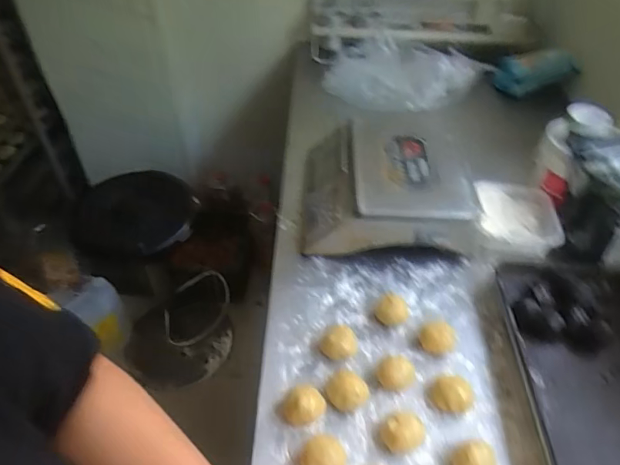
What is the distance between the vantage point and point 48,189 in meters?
1.73

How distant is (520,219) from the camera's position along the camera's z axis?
95.5 cm

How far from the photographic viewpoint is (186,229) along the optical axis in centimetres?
114.3

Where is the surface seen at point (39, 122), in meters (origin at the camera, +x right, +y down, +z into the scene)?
(-0.939, -0.384, 1.614)

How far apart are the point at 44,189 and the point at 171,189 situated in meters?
0.78

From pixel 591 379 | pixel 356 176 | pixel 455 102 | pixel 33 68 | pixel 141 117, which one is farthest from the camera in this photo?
pixel 141 117

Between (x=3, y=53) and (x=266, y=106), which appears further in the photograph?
(x=266, y=106)

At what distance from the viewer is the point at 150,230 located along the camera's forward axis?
1132 millimetres

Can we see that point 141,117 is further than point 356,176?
Yes

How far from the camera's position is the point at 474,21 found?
1387 millimetres

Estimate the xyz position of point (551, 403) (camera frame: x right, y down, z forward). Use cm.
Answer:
(35.1, 24.9, 67.6)

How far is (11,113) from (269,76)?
861mm

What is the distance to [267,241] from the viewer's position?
69.75 inches

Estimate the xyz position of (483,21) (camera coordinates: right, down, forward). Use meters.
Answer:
(0.510, -0.620, 1.369)

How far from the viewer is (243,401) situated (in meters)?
1.61

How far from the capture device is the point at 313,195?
963 mm

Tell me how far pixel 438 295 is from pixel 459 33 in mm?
939

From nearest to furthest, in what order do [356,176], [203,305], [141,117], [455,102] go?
[356,176], [455,102], [203,305], [141,117]

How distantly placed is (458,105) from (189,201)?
0.79 metres

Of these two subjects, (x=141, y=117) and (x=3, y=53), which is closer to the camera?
(x=3, y=53)

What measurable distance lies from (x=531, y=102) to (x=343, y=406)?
1.08 metres

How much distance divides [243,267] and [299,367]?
3.598 feet

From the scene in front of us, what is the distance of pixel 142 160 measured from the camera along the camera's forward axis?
2.18 meters
